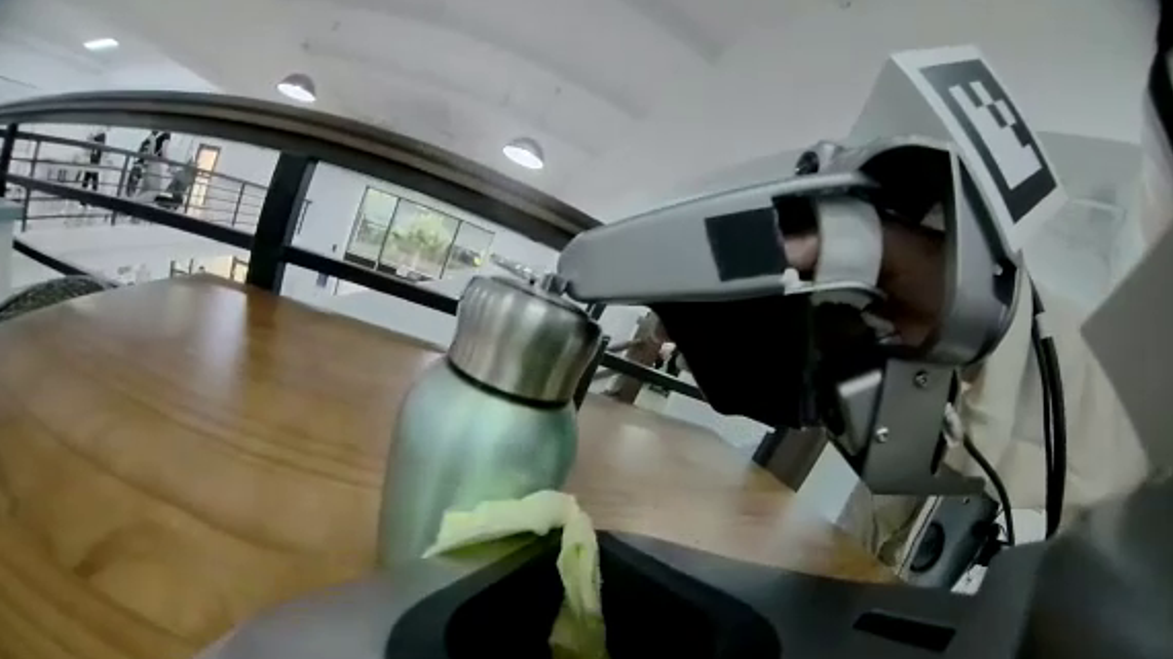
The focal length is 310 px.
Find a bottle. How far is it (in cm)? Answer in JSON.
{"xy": [489, 419], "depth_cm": 9.4}
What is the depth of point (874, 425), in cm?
8.3
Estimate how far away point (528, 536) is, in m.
0.08
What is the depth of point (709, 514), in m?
0.31
